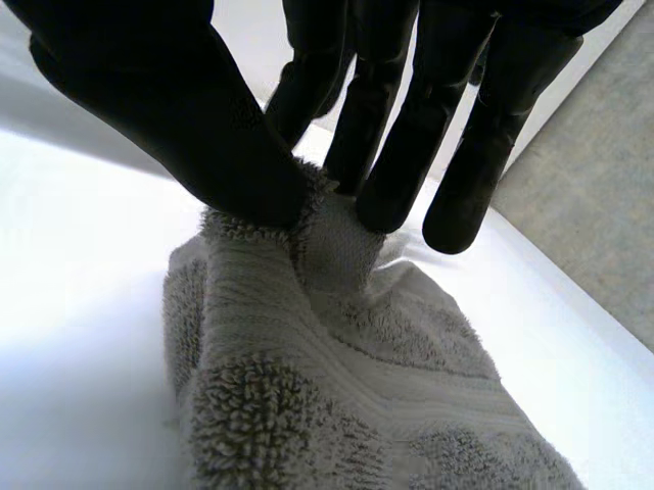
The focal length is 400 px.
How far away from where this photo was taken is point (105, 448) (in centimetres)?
12.5

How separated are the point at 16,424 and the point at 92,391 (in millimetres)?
21

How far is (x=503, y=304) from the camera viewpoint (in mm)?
402

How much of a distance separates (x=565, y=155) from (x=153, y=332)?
2.697ft

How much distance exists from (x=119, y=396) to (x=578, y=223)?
77.9 centimetres

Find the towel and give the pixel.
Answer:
[337,337]

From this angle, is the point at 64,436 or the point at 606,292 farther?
the point at 606,292

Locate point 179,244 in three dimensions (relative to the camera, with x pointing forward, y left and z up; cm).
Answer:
(21.6, 7.7, -0.2)

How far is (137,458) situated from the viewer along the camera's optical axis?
0.415 feet

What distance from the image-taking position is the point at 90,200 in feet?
0.702

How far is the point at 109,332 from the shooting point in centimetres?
15.7

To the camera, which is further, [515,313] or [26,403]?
[515,313]

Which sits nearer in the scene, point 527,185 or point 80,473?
point 80,473

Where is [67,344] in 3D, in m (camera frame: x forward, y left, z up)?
(0.145, 0.093, -0.037)

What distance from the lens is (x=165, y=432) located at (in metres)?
0.137

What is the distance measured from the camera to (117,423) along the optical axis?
0.132 metres

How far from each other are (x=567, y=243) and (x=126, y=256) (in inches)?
29.42

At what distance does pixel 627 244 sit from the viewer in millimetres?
637
